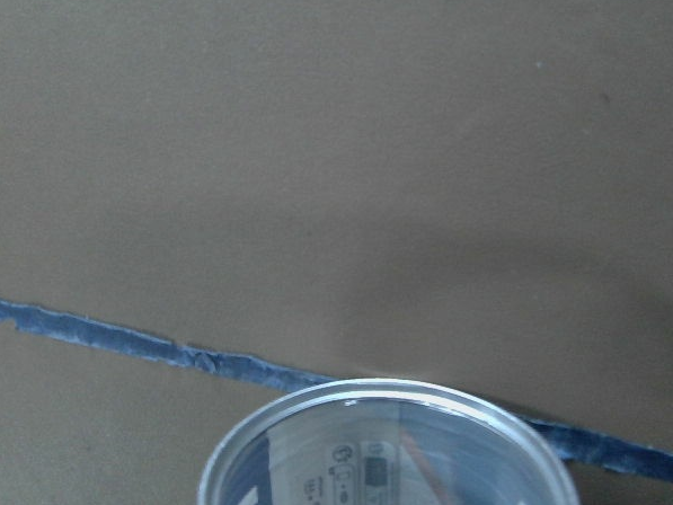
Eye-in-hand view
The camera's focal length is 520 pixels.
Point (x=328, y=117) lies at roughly 5 in from the camera.
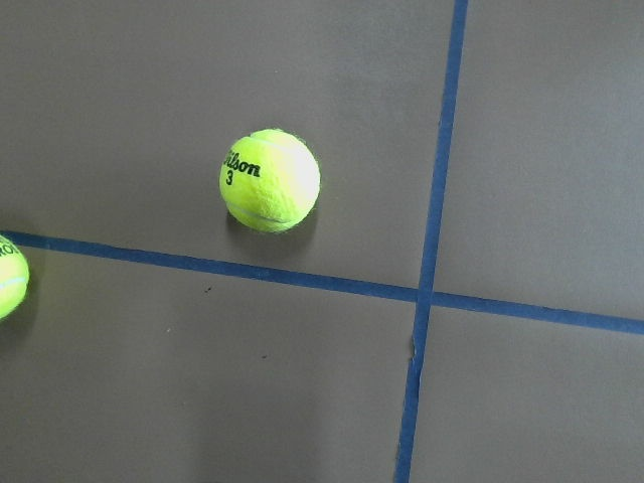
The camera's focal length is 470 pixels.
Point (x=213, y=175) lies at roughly 14 in from the camera.
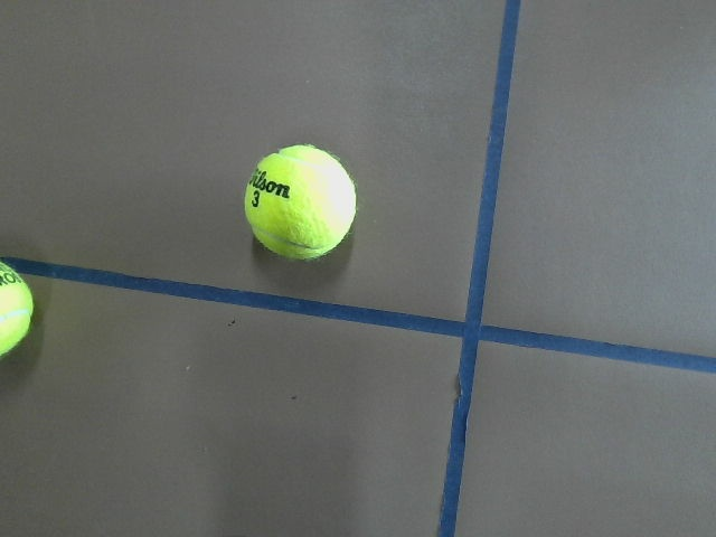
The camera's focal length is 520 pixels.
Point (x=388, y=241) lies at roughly 14 in from the camera.
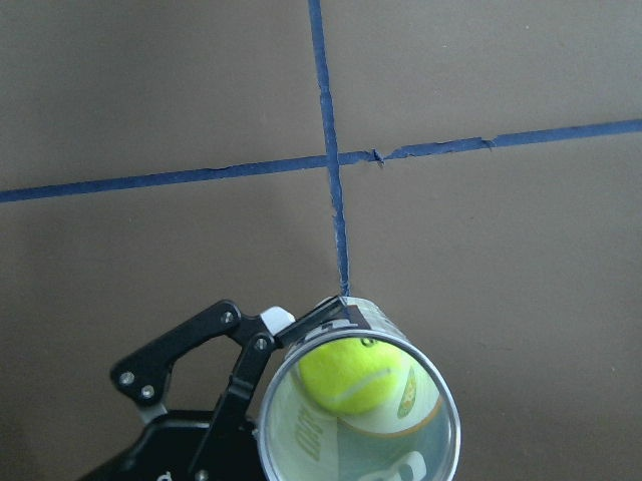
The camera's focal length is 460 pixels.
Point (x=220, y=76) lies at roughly 16 in from the camera.
